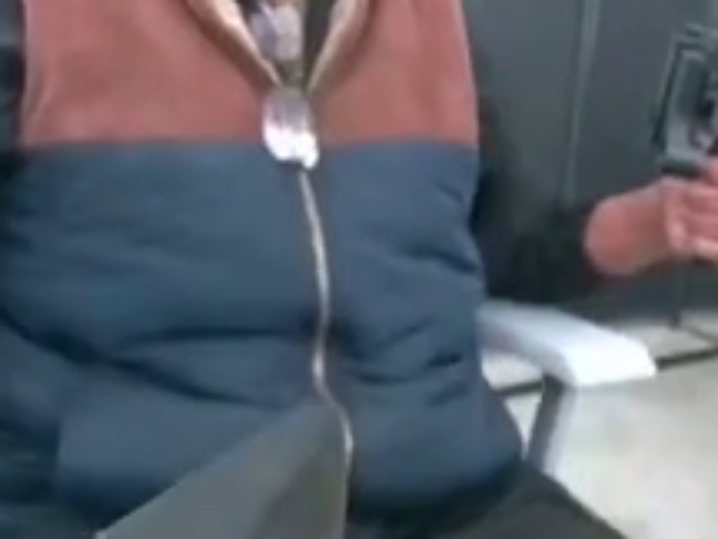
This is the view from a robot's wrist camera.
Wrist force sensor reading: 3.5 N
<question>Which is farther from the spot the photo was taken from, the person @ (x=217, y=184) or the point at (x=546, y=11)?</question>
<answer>The point at (x=546, y=11)</answer>
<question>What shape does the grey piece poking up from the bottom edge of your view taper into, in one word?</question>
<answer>Point</answer>
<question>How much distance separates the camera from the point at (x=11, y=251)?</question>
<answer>757 mm</answer>
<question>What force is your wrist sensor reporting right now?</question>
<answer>3.5 N</answer>
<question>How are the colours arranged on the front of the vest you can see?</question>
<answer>Two horizontal colour blocks</answer>
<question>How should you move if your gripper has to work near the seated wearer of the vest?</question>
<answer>Slowly, avoiding any contact</answer>
